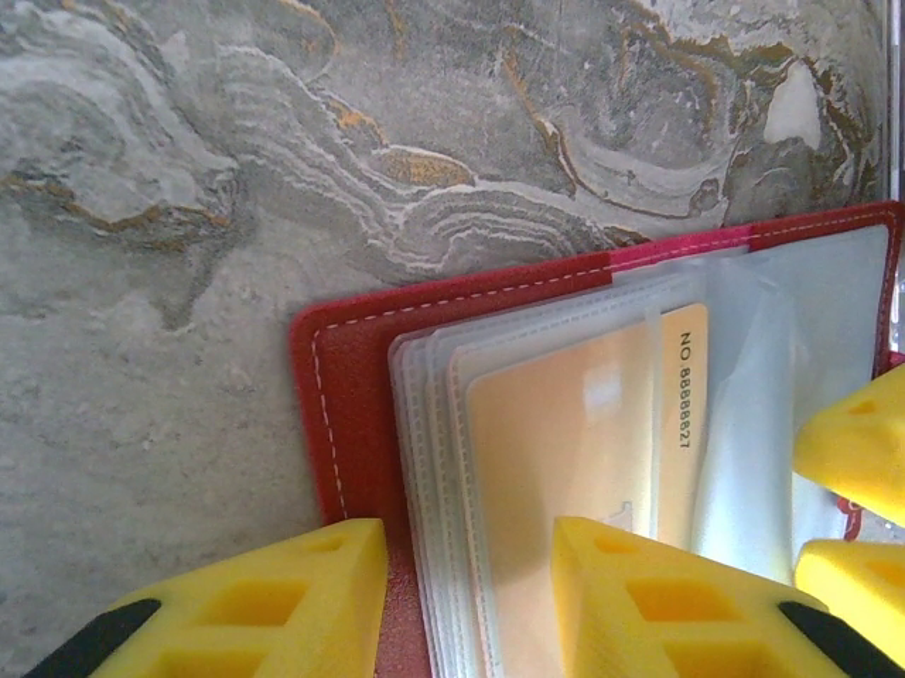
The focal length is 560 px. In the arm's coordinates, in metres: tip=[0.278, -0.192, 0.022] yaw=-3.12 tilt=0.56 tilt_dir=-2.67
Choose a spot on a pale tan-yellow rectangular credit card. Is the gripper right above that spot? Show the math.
Pale tan-yellow rectangular credit card: pixel (566, 468)
Where the gripper would land: (462, 543)
Gap right in the image: about 0.021 m
Gap up in the image: about 0.010 m
Image right, in the arm's axes = (cos(yaw), sin(yaw)) = (cos(-3.12), sin(-3.12)) = (-1.000, -0.022)
Image up, in the arm's axes = (-sin(yaw), cos(yaw)) = (0.022, -1.000)
Move = gap right * image right + gap up * image up = 0.021 * (-1.000, -0.022) + 0.010 * (0.022, -1.000) = (-0.021, -0.010) m
Goal = tip + move = (0.278, -0.192) + (-0.021, -0.010) = (0.257, -0.202) m
Distance to move = sqrt((-0.021)^2 + (-0.010)^2) = 0.023 m
Lined up (within 0.02 m)? 0.023 >= 0.02, so no
